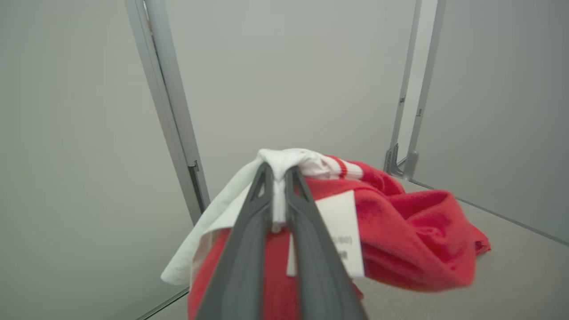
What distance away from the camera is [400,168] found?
1.25 meters

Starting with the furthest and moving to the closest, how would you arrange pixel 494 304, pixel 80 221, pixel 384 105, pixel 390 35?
1. pixel 384 105
2. pixel 390 35
3. pixel 80 221
4. pixel 494 304

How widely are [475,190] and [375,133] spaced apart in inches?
19.52

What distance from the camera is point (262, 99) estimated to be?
2.071 ft

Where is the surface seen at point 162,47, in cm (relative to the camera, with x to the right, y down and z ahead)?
(-25.6, -22.3, 44.9)

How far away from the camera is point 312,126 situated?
78.9 cm

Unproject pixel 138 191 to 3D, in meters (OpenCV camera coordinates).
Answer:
(-0.348, 0.092, 0.510)

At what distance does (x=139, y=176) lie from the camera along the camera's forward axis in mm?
501

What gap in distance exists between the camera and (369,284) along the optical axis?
37.9 cm

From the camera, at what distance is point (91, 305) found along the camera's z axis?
52.4cm

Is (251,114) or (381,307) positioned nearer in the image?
(381,307)

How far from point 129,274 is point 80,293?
10.8cm

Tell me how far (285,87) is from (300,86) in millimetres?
59

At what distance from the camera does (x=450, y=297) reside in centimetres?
35.5

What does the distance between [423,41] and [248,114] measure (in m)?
0.88

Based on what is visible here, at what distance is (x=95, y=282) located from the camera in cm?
51.4

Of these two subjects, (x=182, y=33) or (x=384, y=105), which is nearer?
(x=182, y=33)
